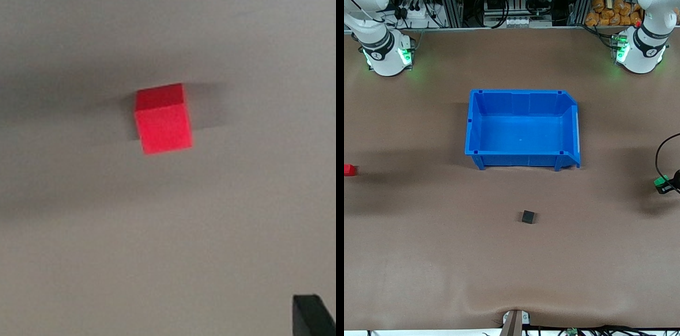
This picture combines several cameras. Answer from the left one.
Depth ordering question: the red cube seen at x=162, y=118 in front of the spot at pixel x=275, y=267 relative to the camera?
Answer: yes
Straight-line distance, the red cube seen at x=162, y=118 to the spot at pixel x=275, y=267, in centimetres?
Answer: 19.9 centimetres
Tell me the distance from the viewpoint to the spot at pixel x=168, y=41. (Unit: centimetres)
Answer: 36.2 centimetres
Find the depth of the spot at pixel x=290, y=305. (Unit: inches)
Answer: 20.0 inches
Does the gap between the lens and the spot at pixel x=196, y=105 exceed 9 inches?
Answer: yes
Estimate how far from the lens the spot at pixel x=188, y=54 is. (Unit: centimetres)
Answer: 36.8 centimetres
